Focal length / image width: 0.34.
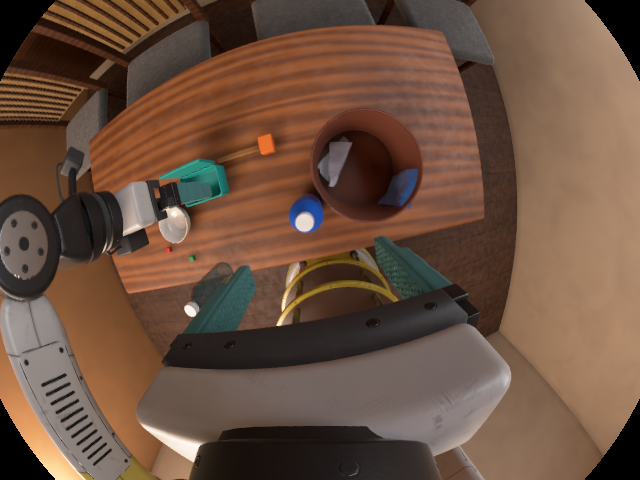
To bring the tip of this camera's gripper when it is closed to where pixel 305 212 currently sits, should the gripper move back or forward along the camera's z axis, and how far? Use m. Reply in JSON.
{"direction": "forward", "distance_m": 0.218}

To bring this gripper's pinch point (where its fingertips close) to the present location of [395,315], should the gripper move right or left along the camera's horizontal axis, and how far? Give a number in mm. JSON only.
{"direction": "right", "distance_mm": 31}

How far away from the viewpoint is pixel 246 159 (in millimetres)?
567

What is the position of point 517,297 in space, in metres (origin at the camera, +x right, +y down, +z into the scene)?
(2.010, 0.585, 1.479)

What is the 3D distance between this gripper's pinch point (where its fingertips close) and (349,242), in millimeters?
470

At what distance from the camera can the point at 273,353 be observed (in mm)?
59

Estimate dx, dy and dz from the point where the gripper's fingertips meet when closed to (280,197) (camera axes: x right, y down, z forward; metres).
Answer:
(-0.107, -0.143, 0.417)

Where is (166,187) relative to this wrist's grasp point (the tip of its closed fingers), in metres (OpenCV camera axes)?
(-0.158, -0.077, 0.001)

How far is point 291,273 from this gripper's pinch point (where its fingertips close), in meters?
1.102

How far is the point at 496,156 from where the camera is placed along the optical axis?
4.104ft

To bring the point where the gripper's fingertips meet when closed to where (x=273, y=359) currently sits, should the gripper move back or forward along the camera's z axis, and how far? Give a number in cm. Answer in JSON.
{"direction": "back", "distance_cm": 12.8}

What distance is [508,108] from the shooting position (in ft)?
3.565

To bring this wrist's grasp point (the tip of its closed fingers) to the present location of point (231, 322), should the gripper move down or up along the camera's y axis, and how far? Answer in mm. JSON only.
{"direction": "down", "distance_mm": 33}

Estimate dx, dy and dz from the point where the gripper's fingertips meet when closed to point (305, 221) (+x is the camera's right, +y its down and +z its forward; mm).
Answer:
(-20, -55, 206)

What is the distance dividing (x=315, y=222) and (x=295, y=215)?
4.3cm

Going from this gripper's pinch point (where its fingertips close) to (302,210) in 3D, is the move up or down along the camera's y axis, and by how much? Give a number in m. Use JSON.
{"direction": "up", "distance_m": 0.080}

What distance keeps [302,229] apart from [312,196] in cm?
16.3

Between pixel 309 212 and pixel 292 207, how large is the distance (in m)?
0.046

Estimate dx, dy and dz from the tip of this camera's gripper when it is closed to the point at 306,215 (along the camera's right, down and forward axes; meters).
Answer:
(-0.018, -0.065, 0.203)

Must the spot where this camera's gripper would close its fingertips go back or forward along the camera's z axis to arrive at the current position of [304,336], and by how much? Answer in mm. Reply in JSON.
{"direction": "back", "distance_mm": 119}
